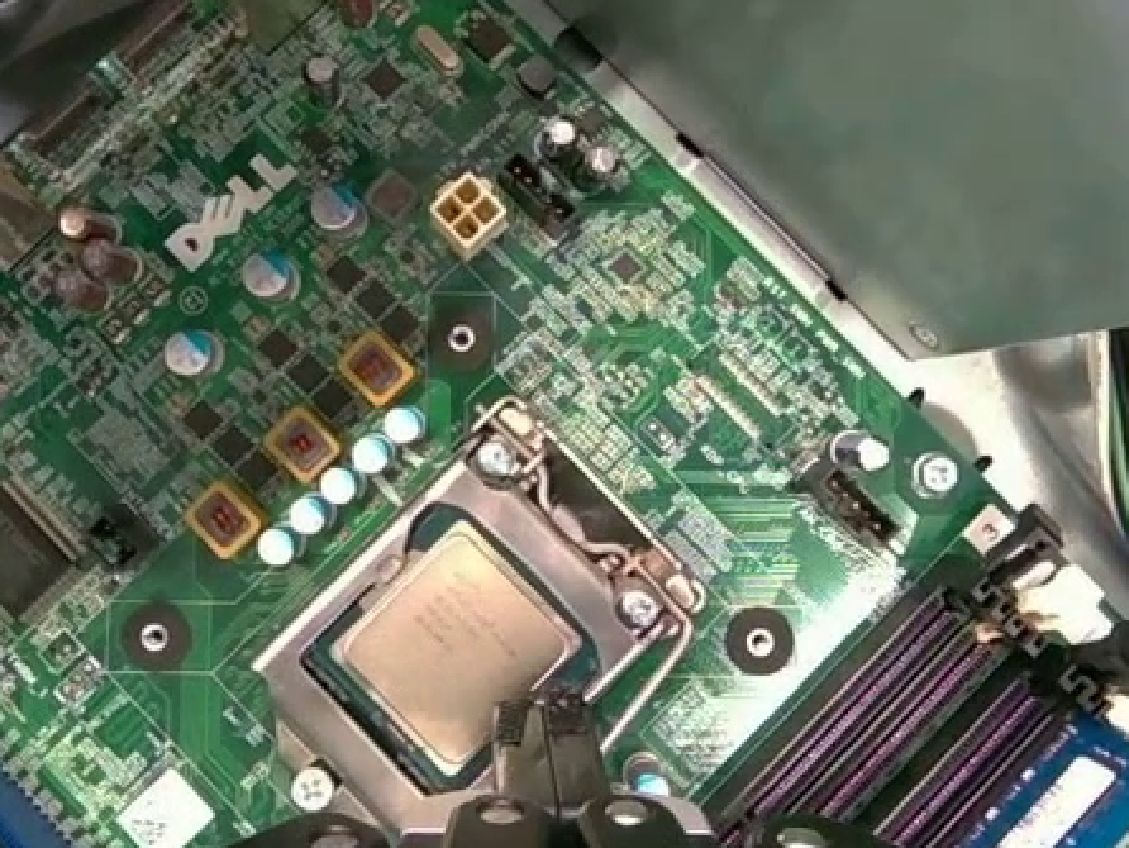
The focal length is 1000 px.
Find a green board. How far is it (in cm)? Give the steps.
Pixel: (672, 360)
Edges: (54, 802), (668, 163)
Size in pixels = √((668 − 54)² + (802 − 163)²) = 886 px
Physical size ≈ 15.7 cm
Depth = focal length × physical size ÷ size in pixels = 1000 × 15.7 ÷ 886 = 17.7 cm
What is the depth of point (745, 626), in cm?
17.7
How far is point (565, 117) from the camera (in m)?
0.174
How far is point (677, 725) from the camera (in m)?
0.176
